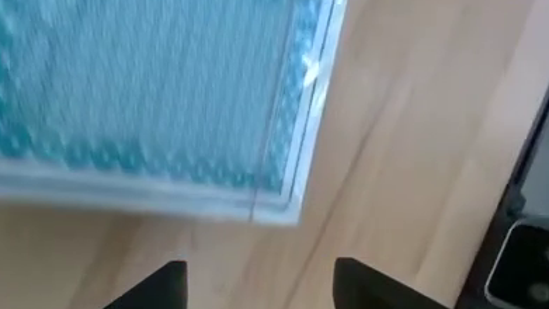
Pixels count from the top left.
Determine whether the spot at pixel 263,270 or the spot at pixel 230,108 is closer to the camera.
When the spot at pixel 263,270 and the spot at pixel 230,108 are compared by distance to the camera, the closer is the spot at pixel 230,108.

Determine whether the spot at pixel 510,25 or the spot at pixel 136,166 is closer to the camera.
When the spot at pixel 510,25 and the spot at pixel 136,166 are compared by distance to the camera, the closer is the spot at pixel 136,166.

Determine whether the box at pixel 131,70 or the spot at pixel 520,232 is closer to the camera.
When the box at pixel 131,70 and the spot at pixel 520,232 are compared by distance to the camera, the closer is the box at pixel 131,70.

please estimate depth for the spot at pixel 115,91
Use mm.
The depth of the spot at pixel 115,91 is 83 mm.

Please report the distance between the lens and the spot at pixel 80,219. Use mm.
The spot at pixel 80,219 has a depth from the camera of 101 mm.

How far would I have to move to get from the spot at pixel 263,270 to the box at pixel 131,70 in a straight line? Use mm.
The segment joining the spot at pixel 263,270 and the box at pixel 131,70 has a length of 80 mm.

